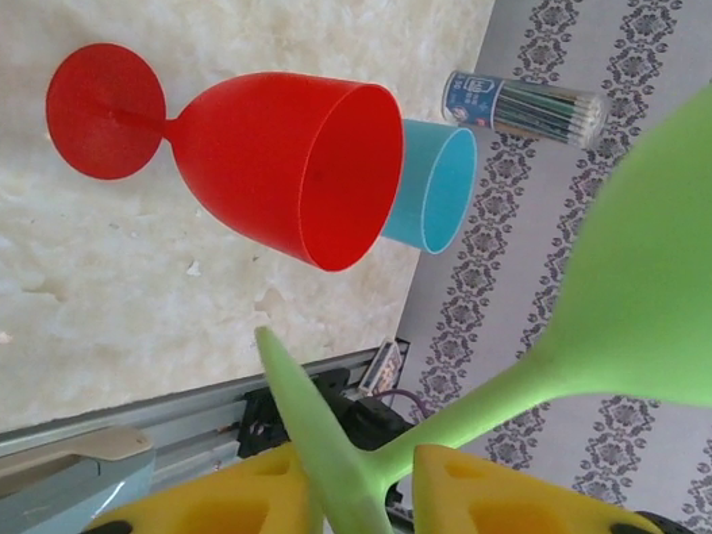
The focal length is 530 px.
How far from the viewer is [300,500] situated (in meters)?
0.069

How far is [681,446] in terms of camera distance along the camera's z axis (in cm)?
70.6

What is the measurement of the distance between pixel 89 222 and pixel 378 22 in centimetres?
34.5

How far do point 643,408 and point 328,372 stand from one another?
17.62 inches

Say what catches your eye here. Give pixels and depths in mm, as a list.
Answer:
- bowl (699,283): 100 mm

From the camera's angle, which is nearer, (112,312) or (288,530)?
(288,530)

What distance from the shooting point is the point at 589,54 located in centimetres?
77.6

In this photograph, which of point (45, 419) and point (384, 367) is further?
point (384, 367)

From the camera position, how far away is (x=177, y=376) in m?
0.414

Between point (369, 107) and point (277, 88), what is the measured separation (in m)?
0.044

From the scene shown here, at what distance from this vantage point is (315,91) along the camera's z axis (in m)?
0.207

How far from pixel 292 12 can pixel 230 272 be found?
20.8 cm

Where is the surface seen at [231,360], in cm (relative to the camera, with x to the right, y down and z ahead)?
(-11.0, 8.2, 47.1)

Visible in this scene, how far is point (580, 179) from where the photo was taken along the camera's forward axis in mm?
775

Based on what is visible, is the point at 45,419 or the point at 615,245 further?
the point at 45,419

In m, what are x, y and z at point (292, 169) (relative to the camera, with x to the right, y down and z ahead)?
(-0.023, -0.036, 0.197)

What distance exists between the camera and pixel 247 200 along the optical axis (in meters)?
0.215

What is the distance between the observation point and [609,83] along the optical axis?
0.763 m
